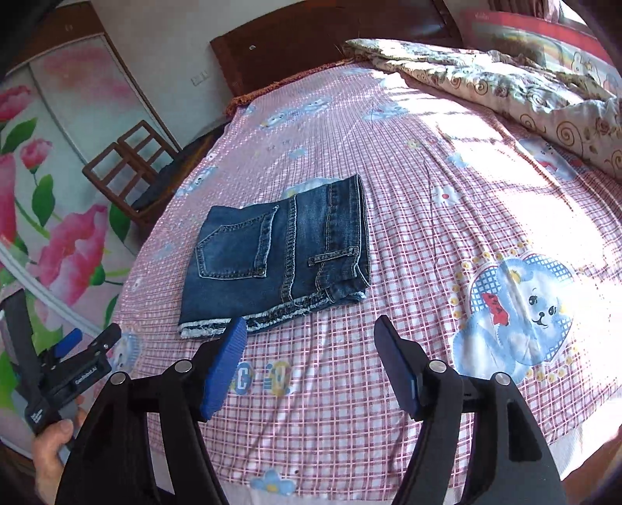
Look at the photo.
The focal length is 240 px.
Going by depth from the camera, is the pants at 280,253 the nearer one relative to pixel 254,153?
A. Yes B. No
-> A.
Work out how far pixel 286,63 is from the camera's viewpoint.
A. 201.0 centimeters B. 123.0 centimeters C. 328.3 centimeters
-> B.
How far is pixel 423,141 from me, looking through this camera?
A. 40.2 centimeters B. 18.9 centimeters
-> A.
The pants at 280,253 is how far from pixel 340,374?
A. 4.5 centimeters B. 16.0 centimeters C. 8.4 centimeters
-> B.
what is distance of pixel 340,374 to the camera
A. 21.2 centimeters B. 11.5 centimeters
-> A.
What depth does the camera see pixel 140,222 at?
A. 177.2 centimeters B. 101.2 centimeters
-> B.
